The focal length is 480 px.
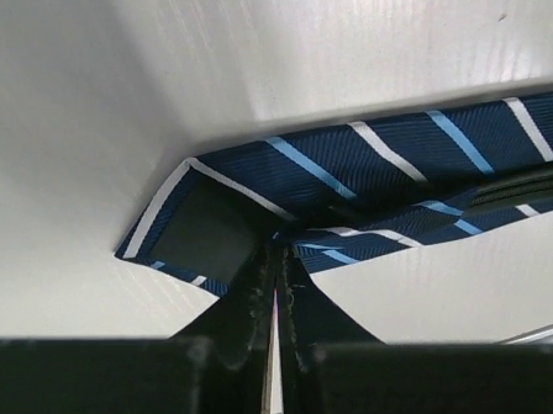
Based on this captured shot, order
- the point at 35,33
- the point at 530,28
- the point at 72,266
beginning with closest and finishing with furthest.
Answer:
the point at 35,33
the point at 530,28
the point at 72,266

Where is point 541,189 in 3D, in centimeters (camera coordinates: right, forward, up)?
(9.5, 16.9, 0.7)

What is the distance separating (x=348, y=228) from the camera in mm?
159

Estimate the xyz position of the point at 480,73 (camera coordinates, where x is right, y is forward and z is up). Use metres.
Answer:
(0.060, 0.137, 0.039)

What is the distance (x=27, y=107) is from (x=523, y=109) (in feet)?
0.461

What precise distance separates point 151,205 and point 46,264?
0.045 meters

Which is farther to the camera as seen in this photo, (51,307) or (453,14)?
(51,307)

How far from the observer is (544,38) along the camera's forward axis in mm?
133

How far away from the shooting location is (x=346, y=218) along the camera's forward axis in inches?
6.36

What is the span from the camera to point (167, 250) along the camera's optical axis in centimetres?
15.5

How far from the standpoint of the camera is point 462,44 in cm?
12.9

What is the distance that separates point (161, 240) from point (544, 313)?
0.245 meters

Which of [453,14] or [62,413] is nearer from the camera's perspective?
[62,413]

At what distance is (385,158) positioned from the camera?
148 millimetres

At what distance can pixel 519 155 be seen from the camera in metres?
0.159

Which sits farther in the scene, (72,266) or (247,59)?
(72,266)

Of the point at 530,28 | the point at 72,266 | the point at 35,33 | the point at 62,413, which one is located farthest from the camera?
the point at 72,266

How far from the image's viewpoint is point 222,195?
0.473ft

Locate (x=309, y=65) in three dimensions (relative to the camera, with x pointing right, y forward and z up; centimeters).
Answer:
(0.9, 12.3, 3.7)

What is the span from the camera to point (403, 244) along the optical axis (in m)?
0.174

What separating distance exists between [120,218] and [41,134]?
0.037m

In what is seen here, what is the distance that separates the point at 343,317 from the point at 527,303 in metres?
0.222
